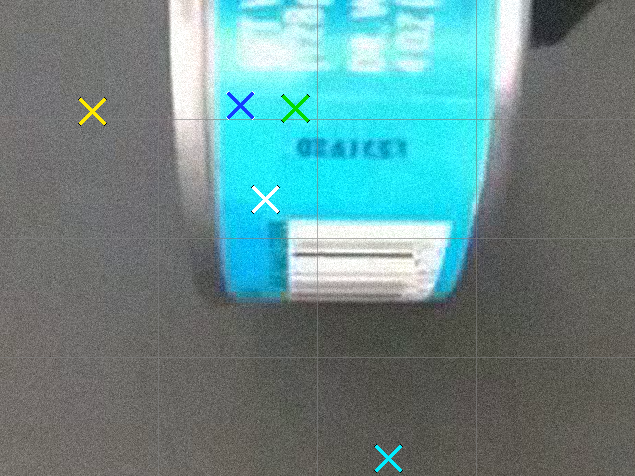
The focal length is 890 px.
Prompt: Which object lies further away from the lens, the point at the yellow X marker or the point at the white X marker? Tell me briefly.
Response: The point at the yellow X marker is further.

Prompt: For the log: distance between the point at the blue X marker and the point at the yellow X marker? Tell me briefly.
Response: Straight line: 0.099 metres.

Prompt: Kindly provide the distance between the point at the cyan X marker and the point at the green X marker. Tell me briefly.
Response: Close to 0.083 metres.

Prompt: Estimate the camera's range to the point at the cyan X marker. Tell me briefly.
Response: Maybe 0.152 metres.

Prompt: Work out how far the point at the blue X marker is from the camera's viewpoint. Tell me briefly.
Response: I'd estimate 0.086 metres.

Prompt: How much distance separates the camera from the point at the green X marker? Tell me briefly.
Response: Depth: 0.086 metres.

